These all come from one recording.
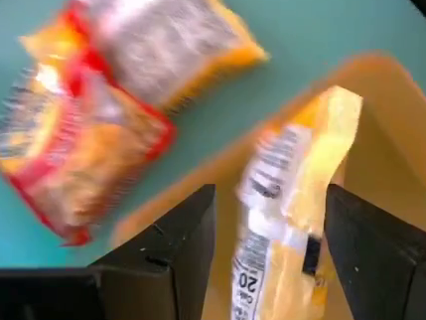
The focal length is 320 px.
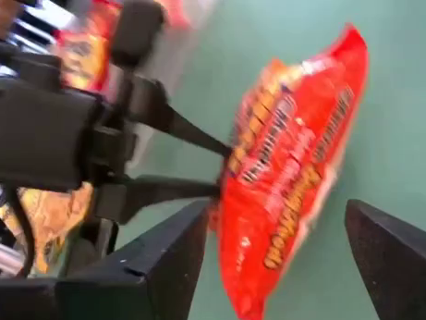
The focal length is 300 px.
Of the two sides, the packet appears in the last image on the right.
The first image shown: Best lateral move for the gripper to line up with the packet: left.
